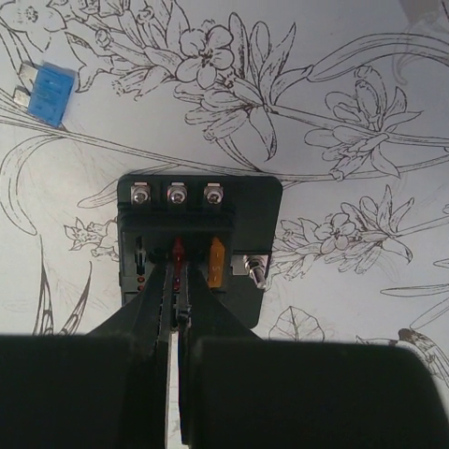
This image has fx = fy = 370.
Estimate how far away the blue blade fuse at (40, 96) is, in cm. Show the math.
Actual size ≈ 2.0 cm
Opposite edges: (34, 116), (50, 65)
Size in the image = √((50 − 34)² + (116 − 65)²) = 53 px
Depth = focal length × actual size / size in the image = 370 × 2.0 / 53 = 14.0 cm
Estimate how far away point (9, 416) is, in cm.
3.0
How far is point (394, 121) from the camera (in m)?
0.150
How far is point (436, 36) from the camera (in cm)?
13.5
